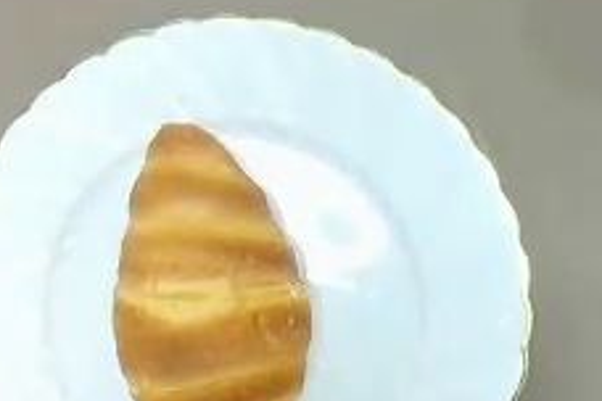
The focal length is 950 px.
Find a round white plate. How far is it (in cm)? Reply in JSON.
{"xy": [389, 201], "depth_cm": 35.2}
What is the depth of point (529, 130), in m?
0.361
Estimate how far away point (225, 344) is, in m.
0.317
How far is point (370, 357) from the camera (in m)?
0.351
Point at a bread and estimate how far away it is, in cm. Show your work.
Location: (212, 299)
Opposite edges: (114, 327), (310, 327)
Span in pixels = 310 − 114 = 196 px
Real span ≈ 6.9 cm
Distance = focal length × real span ÷ span in pixels = 950 × 6.9 ÷ 196 = 33.4 cm
